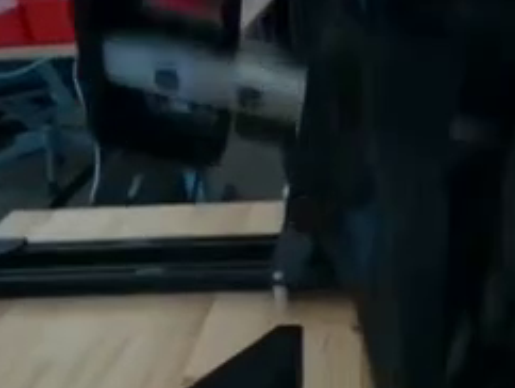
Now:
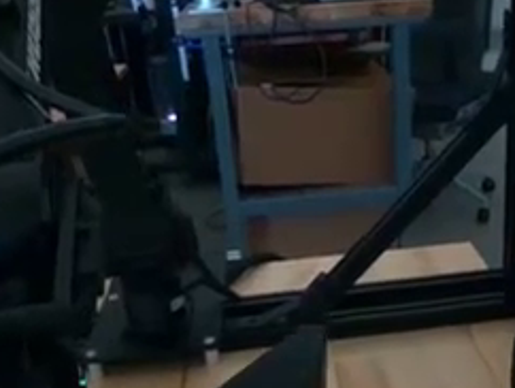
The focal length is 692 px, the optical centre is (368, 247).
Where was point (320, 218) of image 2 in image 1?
hidden
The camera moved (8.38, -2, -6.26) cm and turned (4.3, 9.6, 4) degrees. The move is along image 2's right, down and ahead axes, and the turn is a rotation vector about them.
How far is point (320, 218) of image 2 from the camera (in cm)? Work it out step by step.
Match in image 1: hidden, so can't triangulate
Depth by eye ≈ 234.0 cm
